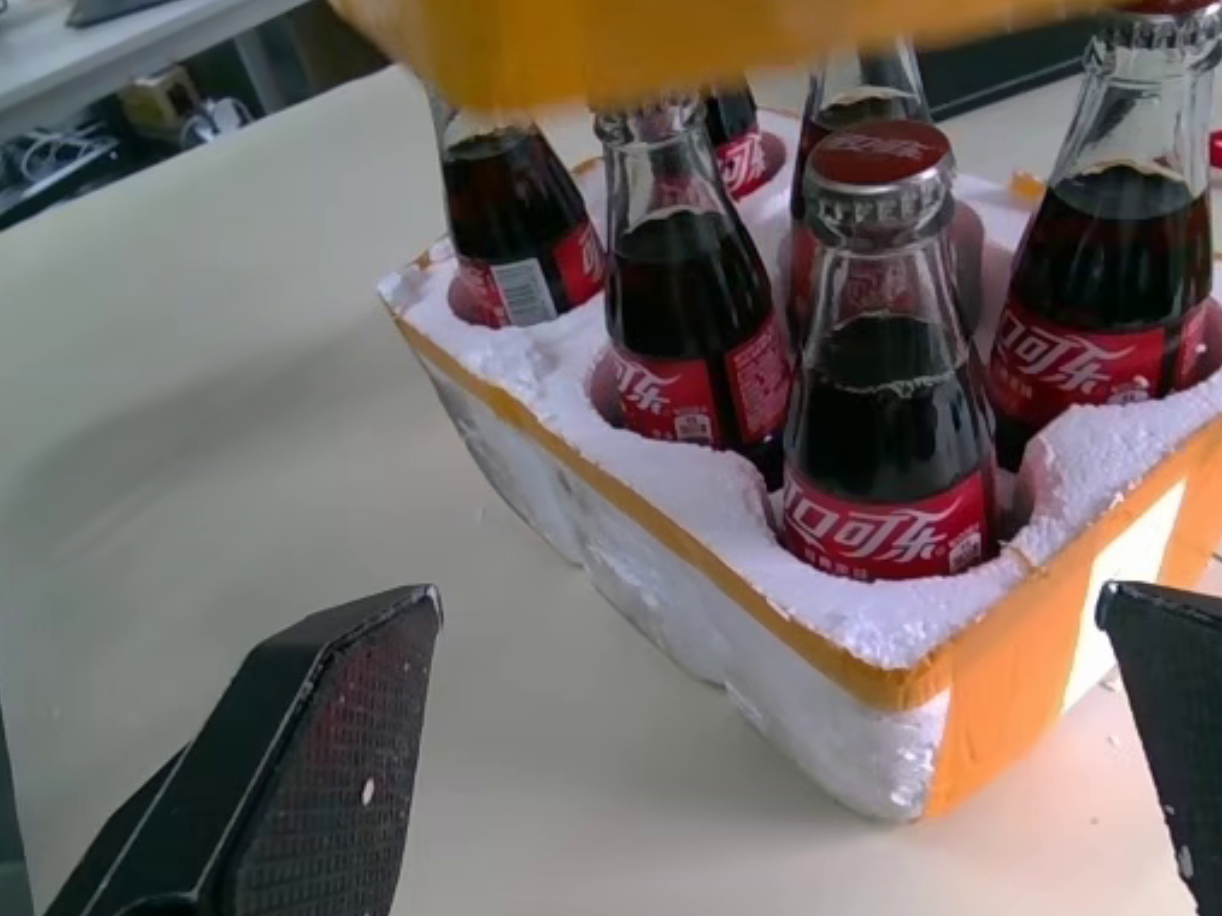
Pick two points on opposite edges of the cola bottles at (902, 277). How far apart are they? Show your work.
True size ~ 9.7 cm
Endpoints: (877, 580), (916, 114)
Apparent size = sqrt((916 - 877)**2 + (580 - 114)**2) = 468 px
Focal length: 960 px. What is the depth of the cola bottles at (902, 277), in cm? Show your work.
Depth = focal length * true size / apparent size = 960 * 9.7 / 468 = 19.9 cm
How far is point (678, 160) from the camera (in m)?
0.230
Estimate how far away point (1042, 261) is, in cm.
23.4
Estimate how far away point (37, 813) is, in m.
0.351
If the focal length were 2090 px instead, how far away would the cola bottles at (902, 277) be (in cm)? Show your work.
Depth = focal length * true size / apparent size = 2090 * 9.7 / 468 = 43.3 cm
